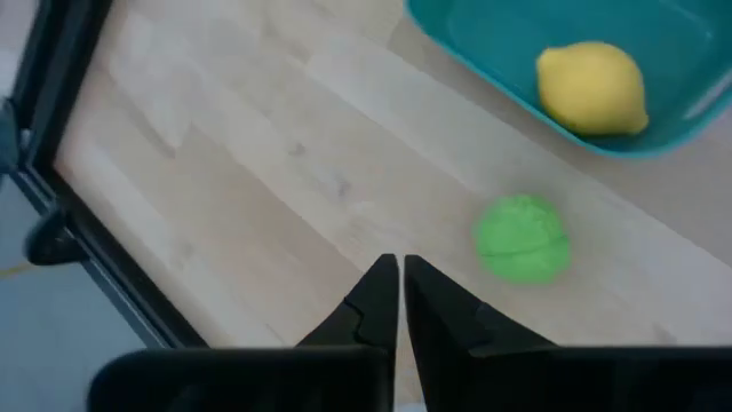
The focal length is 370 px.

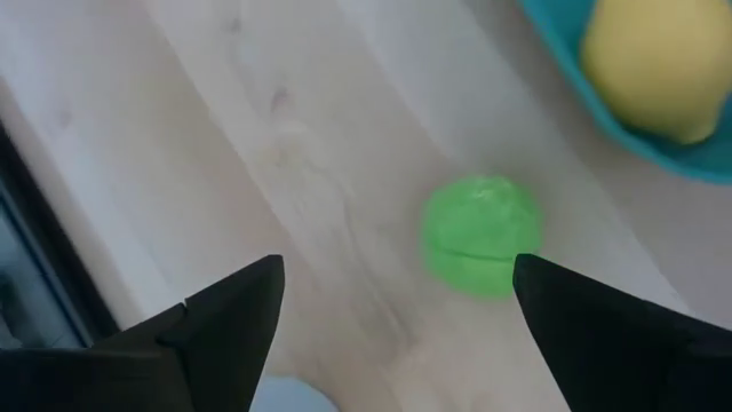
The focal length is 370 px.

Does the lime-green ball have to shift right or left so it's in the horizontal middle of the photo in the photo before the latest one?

Left

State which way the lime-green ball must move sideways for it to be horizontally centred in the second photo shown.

Left

